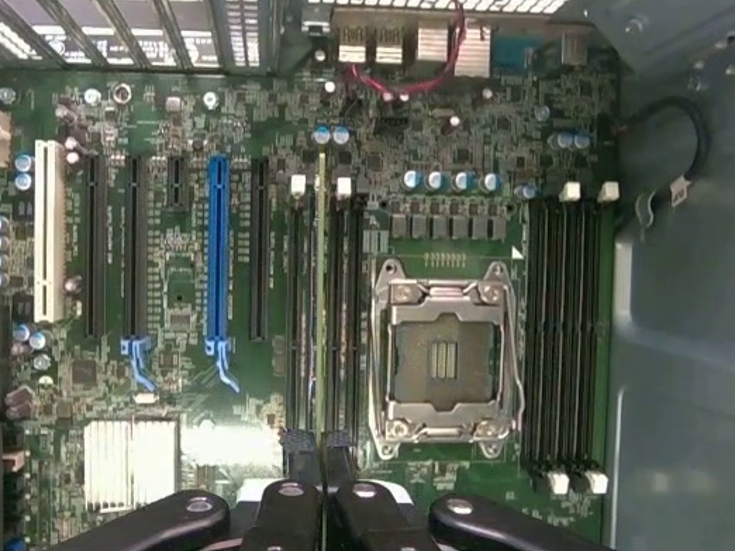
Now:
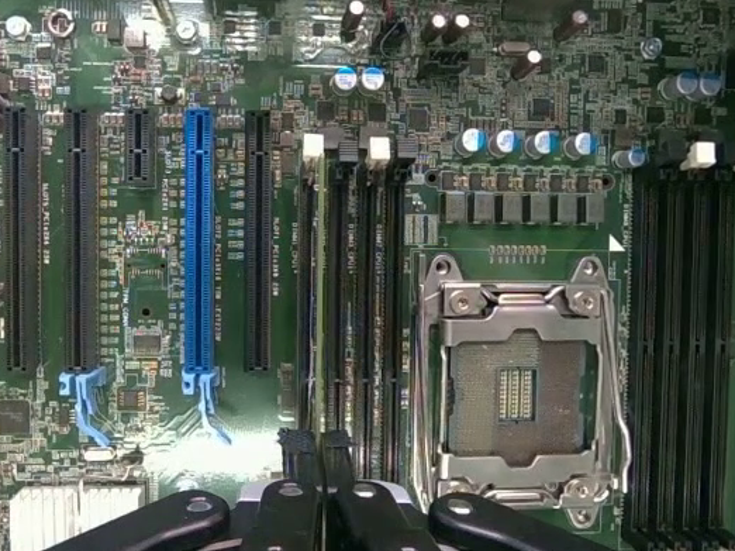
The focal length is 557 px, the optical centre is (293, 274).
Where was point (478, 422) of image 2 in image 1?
[415, 379]
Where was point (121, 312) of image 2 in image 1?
[162, 297]
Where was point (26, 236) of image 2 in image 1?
[97, 243]
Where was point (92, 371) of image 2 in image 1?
[142, 339]
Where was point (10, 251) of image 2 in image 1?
[87, 254]
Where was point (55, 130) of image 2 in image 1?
[117, 169]
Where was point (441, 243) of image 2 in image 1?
[390, 251]
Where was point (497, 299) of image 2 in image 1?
[429, 291]
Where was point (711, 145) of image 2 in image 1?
[577, 185]
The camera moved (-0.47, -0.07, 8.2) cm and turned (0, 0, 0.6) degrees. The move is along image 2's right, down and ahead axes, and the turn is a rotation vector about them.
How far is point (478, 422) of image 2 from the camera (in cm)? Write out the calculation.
Match in image 1: (415, 379)
Lens distortion: small
Corrected for the turn = (415, 379) rotated by (0, 0, -0.6) degrees = (416, 378)
Parallax in x = 416 - 478 = -62 px
Pixels from centre = 416 - 293 = 123 px
Depth = (focal length · move right - pixels from centre · move ahead) / parallax = (557 · (-0.47) - 123 · 8.2) / (-62) = (-261.79 - 1008.6) / (-62) = -1270.39 / (-62) = 20.5 cm
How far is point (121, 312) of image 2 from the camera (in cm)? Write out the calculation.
Match in image 1: (162, 297)
Lens distortion: small
Corrected for the turn = (162, 297) rotated by (0, 0, -0.6) degrees = (162, 298)
Parallax in x = 162 - 121 = 41 px
Pixels from centre = 162 - 293 = -131 px
Depth = (focal length · move right - pixels from centre · move ahead) / parallax = (557 · (-0.47) - (-131) · 8.2) / 41 = (-261.79 - (-1074.2)) / 41 = 812.41 / 41 = 19.8 cm
